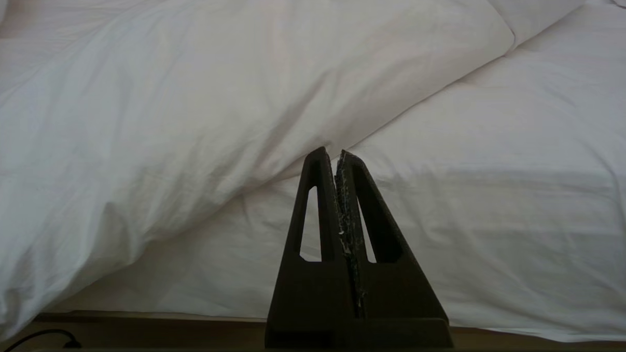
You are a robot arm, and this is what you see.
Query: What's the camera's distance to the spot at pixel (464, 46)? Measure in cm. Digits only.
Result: 37.5
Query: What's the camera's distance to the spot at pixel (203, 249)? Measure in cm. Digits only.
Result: 37.7
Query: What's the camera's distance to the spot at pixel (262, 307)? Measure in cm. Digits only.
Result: 41.1
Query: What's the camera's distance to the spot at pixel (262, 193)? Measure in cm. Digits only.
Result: 33.7
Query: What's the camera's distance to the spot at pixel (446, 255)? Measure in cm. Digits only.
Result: 35.5
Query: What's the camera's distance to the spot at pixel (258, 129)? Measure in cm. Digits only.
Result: 29.3
